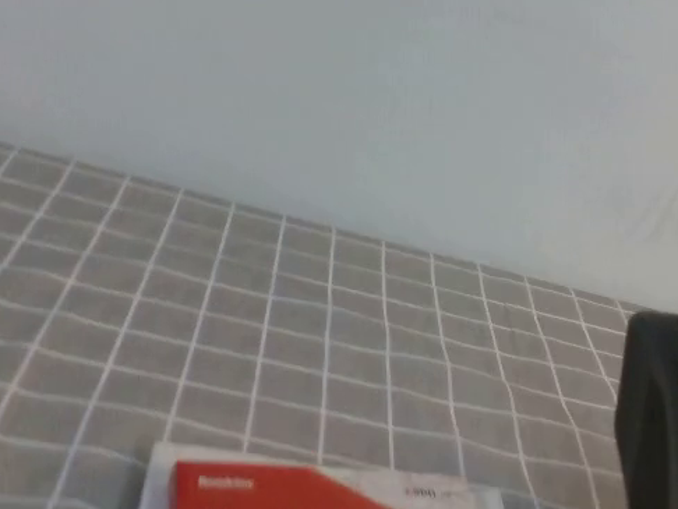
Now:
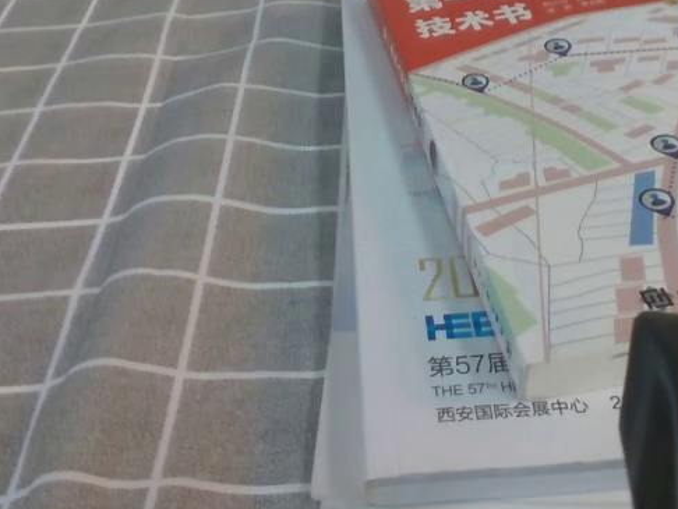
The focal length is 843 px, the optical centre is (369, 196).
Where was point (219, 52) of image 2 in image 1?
[19, 498]
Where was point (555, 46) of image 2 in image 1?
out of view
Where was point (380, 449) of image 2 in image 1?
out of view
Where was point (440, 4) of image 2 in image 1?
out of view
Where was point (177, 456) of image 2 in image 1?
out of view
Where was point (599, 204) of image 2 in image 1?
out of view
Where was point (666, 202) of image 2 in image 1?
out of view
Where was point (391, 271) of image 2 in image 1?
out of view
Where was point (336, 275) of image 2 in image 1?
out of view
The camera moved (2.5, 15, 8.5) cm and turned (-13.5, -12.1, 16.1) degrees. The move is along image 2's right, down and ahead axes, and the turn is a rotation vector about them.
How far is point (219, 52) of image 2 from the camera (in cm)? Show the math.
Match in image 1: (19, 498)
Lens distortion: small
Corrected for the turn = (19, 498) rotated by (13.5, 12.1, -16.1) degrees = (285, 331)
Disparity in y = 331 - 52 = 279 px
Pixels from centre = 331 - 196 = 135 px
Depth = (focal length * move down - pixels from centre * move ahead) / disparity = (843 * 15 - 135 * 8.5) / 279 = (12645 - 1147.5) / 279 = 11497.5 / 279 = 41.2 cm
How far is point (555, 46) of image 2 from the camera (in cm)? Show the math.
Match in image 1: out of view, so can't triangulate
Depth by eye ~ 33.9 cm
